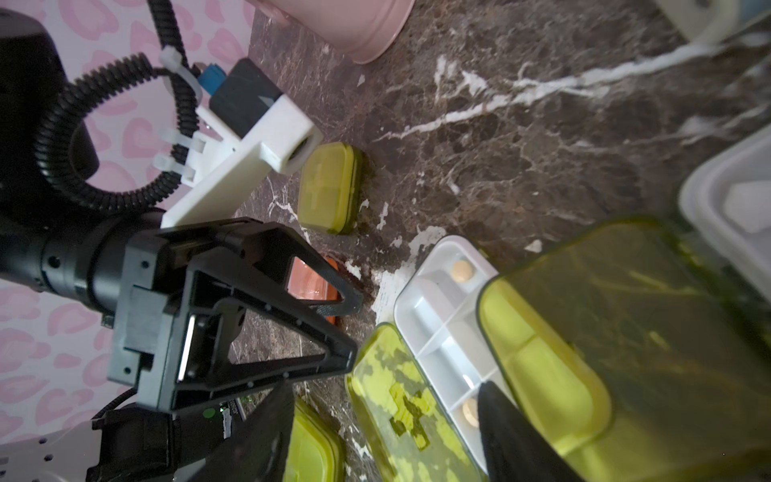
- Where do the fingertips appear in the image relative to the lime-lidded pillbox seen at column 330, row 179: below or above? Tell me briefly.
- The fingertips appear below the lime-lidded pillbox seen at column 330, row 179 in the image.
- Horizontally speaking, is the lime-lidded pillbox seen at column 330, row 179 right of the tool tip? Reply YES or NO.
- NO
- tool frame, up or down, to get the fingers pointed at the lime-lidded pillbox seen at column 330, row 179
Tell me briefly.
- Move the gripper up.
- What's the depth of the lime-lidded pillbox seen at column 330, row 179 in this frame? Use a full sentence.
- From the lens, the lime-lidded pillbox seen at column 330, row 179 is about 21.7 cm away.
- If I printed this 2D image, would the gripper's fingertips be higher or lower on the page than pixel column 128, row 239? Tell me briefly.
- The gripper's fingertips are lower in the 2D image.
